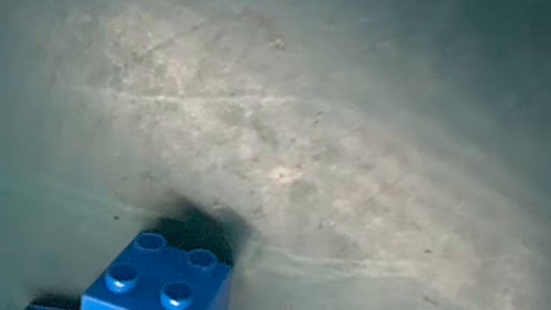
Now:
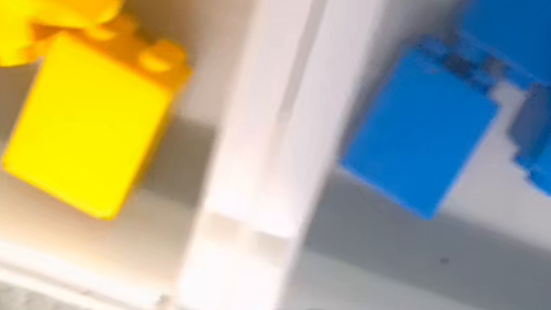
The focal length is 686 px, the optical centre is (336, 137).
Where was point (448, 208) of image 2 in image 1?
out of view
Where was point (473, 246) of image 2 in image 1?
out of view
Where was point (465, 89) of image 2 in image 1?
out of view
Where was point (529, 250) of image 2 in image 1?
out of view
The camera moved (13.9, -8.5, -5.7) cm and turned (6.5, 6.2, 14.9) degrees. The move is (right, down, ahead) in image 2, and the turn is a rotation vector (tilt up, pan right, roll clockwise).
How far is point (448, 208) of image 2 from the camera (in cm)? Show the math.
Match in image 1: out of view, so can't triangulate
Depth by eye ≈ 21.8 cm
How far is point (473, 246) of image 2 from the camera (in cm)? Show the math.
Match in image 1: out of view, so can't triangulate
Depth by eye ≈ 22.1 cm
